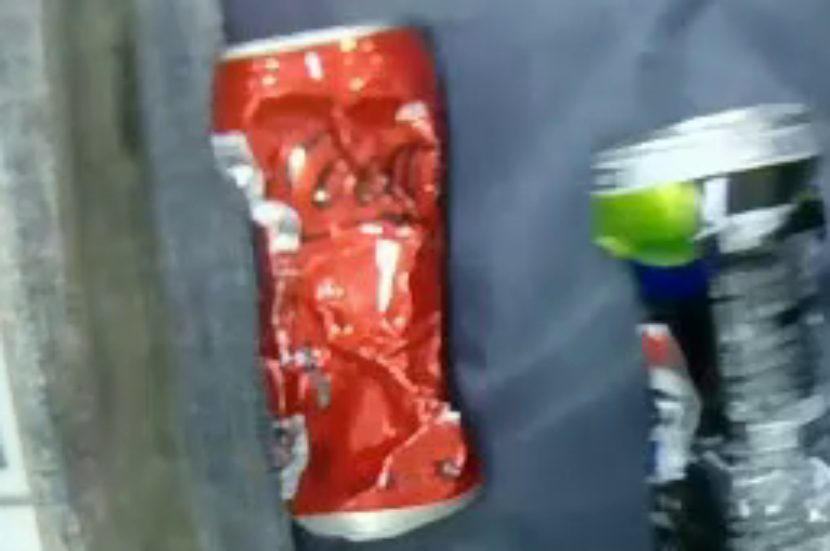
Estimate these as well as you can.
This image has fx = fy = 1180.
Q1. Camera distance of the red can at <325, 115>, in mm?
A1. 267mm

